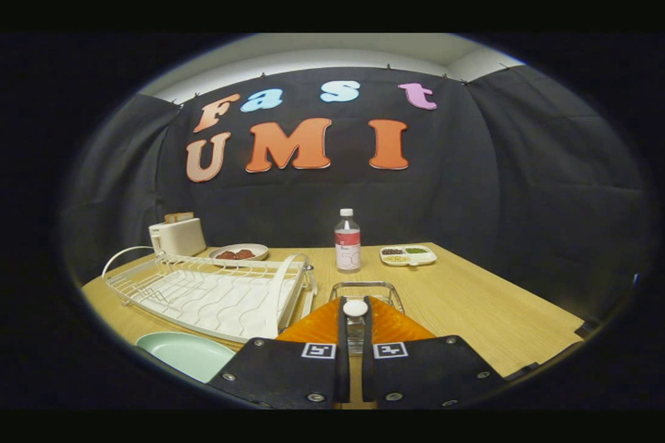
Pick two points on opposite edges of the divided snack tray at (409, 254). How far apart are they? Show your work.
Real size ≈ 16.3 cm
Opposite edges: (380, 255), (436, 255)
Apparent size = 436 - 380 = 56 px
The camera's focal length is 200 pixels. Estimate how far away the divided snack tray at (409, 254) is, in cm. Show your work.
Depth = focal length · real size / apparent size = 200 · 16.3 / 56 = 58.2 cm
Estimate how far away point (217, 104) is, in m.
0.65
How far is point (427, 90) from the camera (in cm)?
63.8
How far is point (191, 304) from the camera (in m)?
0.27
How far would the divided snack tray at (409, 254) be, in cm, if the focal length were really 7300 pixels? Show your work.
Depth = focal length · real size / apparent size = 7300 · 16.3 / 56 = 2124.8 cm
